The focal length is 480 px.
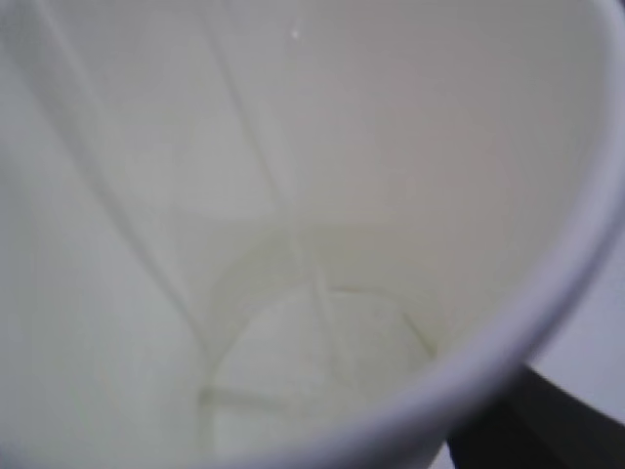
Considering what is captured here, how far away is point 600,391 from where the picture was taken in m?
0.264
